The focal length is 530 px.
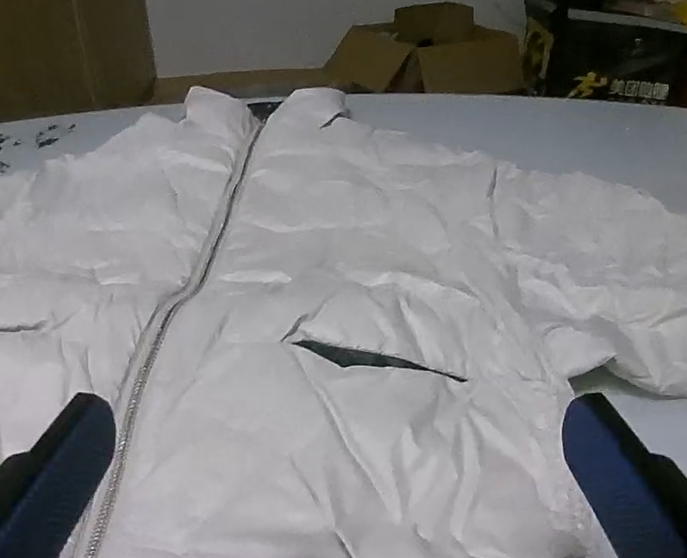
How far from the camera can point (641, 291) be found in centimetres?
33.7

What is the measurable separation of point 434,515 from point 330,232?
0.25m

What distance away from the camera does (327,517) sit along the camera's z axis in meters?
0.22

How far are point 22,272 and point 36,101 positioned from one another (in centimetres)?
91.7

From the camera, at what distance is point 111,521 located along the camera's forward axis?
21.8cm

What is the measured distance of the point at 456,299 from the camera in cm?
32.3

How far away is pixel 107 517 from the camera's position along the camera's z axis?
0.22 meters

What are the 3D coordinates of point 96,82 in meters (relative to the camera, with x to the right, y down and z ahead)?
(-0.718, -0.562, 1.347)

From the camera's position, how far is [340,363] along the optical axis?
0.29 m

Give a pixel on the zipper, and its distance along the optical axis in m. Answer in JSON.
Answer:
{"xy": [136, 386], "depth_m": 0.272}

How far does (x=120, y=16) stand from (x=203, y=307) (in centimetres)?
156.5

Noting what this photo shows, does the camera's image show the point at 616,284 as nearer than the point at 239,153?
Yes

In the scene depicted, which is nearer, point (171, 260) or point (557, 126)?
point (171, 260)

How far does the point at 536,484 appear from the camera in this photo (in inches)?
8.68

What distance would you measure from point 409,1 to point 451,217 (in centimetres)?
154.7

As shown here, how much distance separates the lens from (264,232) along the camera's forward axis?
423 millimetres

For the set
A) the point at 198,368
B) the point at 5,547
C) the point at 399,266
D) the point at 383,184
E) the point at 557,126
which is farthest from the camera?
the point at 557,126

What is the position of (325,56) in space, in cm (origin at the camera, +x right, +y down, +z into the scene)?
(-6.4, -80.2, 180.0)
